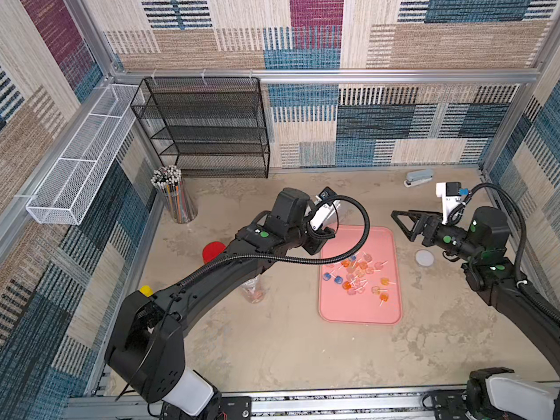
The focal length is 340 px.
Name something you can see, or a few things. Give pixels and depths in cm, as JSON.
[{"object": "white jar lid", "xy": [422, 257], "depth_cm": 100.5}, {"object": "white wire mesh basket", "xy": [109, 116], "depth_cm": 89.4}, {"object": "black wire shelf rack", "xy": [204, 127], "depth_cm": 112.5}, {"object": "cup of coloured pencils", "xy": [169, 179], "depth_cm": 95.9}]
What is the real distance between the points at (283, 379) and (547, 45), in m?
1.097
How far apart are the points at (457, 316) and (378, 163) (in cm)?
60.1
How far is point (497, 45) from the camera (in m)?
0.925
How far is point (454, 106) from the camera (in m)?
1.081
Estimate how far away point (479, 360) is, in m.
0.826
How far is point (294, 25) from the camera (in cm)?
86.7
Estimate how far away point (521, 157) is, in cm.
107.7
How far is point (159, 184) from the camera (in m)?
0.956
